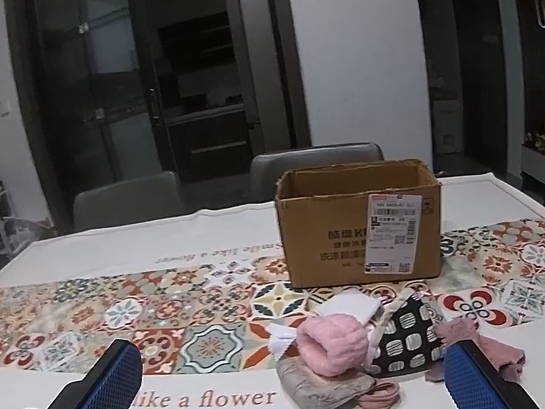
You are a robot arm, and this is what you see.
**I'm about to grab the cardboard box at x=331, y=235. How wide is it? (Unit: centimeters) Digits only.**
22.6

**How far off is the white shipping label from whoever took this picture? (Unit: centimeters) Digits only.**
48.4

**From where this photo was taken, how far away is the fluffy pink cloth at x=331, y=343? (Unit: centimeters) Digits only.**
35.1

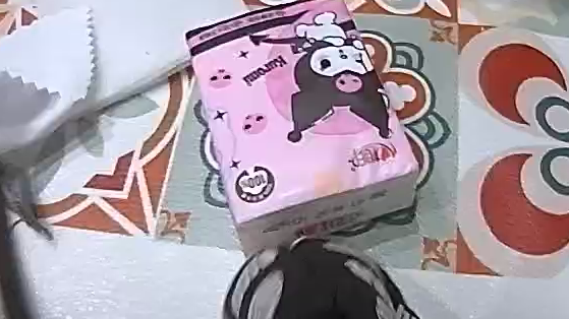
**I'm about to grab the pink cartoon pack. How wide is it? (Unit: centimeters) Digits only.**
4.9

**How far off is the pink cartoon pack from whoever took this picture? (Unit: centimeters) Digits only.**
16.5

